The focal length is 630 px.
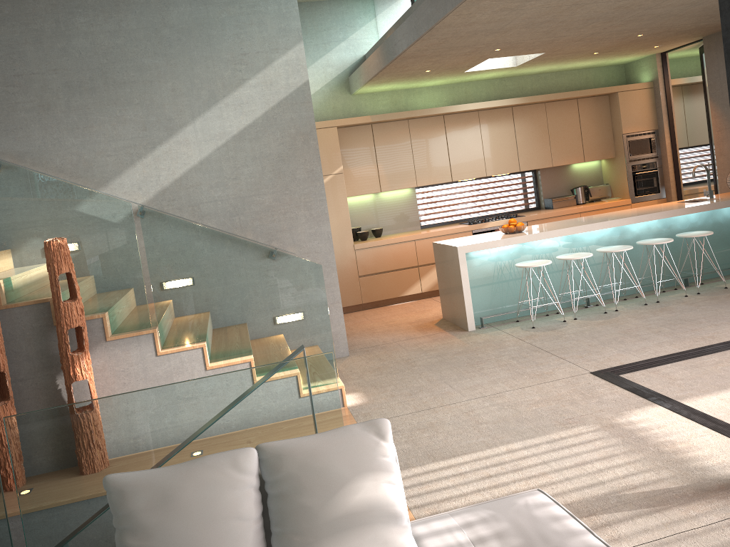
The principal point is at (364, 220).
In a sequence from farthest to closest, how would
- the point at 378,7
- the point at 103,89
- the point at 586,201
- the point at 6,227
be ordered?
the point at 586,201 → the point at 378,7 → the point at 103,89 → the point at 6,227

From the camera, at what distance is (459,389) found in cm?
490

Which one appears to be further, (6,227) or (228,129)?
(228,129)

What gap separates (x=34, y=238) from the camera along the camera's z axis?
443 centimetres

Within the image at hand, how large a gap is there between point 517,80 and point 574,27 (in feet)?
10.2

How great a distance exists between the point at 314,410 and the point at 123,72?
4.24 meters

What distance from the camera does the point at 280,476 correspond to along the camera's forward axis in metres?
2.07

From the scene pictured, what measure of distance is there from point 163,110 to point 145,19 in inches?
33.0

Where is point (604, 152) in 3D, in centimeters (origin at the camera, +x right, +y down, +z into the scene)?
(357, -103, 941)

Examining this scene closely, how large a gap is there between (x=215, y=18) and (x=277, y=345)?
3.17 meters

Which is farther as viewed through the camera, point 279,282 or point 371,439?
point 279,282

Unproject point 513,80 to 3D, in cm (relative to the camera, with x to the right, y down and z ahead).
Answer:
(224, -211, 948)

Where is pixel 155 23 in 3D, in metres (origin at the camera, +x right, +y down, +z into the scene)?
(-1.94, -1.83, 5.82)

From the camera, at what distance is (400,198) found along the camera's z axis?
914cm

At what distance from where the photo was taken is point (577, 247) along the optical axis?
7.02 m

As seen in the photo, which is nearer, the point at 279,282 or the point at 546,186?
the point at 279,282

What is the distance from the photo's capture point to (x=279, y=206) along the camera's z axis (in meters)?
6.12

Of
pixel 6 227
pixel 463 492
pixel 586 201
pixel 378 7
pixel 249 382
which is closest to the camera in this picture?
pixel 249 382

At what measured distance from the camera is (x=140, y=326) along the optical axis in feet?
15.1

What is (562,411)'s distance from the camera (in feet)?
13.8

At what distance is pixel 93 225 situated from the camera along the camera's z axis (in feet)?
14.8

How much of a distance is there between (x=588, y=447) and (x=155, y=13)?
16.6ft

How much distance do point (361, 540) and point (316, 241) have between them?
430 centimetres
